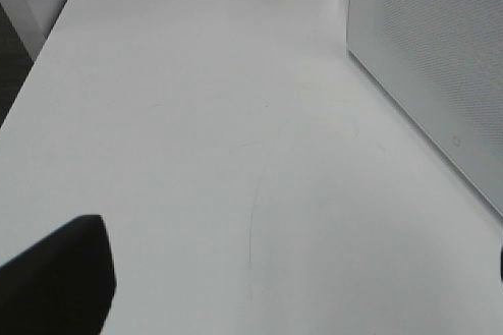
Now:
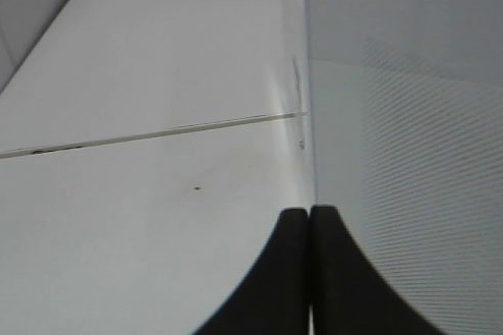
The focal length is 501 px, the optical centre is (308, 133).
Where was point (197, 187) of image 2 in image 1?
out of view
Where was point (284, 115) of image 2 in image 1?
out of view
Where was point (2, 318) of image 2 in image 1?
[140, 45]
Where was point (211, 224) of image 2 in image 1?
[274, 11]
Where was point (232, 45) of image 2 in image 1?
out of view
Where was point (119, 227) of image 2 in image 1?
[211, 4]
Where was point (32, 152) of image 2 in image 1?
out of view
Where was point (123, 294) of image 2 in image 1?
[216, 43]
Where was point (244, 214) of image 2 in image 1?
[298, 8]
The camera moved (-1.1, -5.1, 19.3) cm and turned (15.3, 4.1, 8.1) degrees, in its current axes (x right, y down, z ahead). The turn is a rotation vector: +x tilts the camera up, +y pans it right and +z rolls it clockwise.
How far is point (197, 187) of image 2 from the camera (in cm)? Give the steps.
Same point in image 1: out of view, so can't triangulate
Depth by eye ≈ 47.2 cm
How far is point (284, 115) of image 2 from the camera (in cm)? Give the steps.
Same point in image 1: out of view, so can't triangulate
Depth by eye ≈ 57.3 cm
